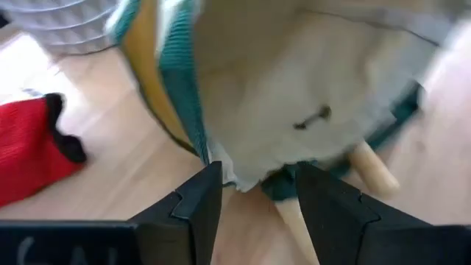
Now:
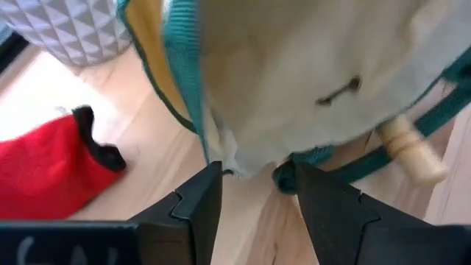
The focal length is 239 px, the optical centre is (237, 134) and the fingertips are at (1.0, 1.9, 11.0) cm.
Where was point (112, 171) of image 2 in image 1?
[72, 161]
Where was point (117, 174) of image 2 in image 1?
[76, 165]
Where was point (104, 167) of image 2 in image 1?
[64, 157]
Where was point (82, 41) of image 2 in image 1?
[67, 31]
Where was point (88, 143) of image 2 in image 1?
[54, 131]
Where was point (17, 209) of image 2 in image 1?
out of view
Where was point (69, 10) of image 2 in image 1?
[61, 1]
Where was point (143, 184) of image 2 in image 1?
[102, 179]
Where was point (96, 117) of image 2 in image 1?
[68, 107]
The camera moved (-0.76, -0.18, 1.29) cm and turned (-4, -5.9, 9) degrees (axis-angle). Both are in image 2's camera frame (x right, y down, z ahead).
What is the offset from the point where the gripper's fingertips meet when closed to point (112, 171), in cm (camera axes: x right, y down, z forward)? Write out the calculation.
Same point in image 1: (72, 161)
Lens distortion: small
Without the rotation = (72, 161) rotated by (4, 5.9, -9) degrees = (112, 165)
Disparity in y = 165 - 171 = -6 px, too small to triangulate
Estimated depth ≈ 17.1 cm
Right of the camera = (x - centre x) * depth / focal length = (112 - 237) * 17.1 / 239 = -8.9 cm
Down from the camera = (y - centre y) * depth / focal length = (171 - 134) * 17.1 / 239 = 2.6 cm
From the fingertips = (right, down, depth) - fingertips = (-8.9, 2.6, 17.1) - (1.0, 1.9, 11.0) = (-9.9, 0.7, 6.1) cm
Would closing now pinch that exact spot? no
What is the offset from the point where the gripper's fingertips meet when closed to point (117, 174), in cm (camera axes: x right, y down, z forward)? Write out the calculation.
Same point in image 1: (76, 165)
Lens distortion: small
Without the rotation = (76, 165) rotated by (4, 5.9, -9) degrees = (116, 168)
Disparity in y = 168 - 174 = -6 px, too small to triangulate
Estimated depth ≈ 17.6 cm
Right of the camera = (x - centre x) * depth / focal length = (117 - 237) * 17.6 / 239 = -8.8 cm
Down from the camera = (y - centre y) * depth / focal length = (174 - 134) * 17.6 / 239 = 2.9 cm
From the fingertips = (right, down, depth) - fingertips = (-8.8, 2.9, 17.6) - (1.0, 1.9, 11.0) = (-9.8, 1.0, 6.6) cm
Would closing now pinch that exact spot? no
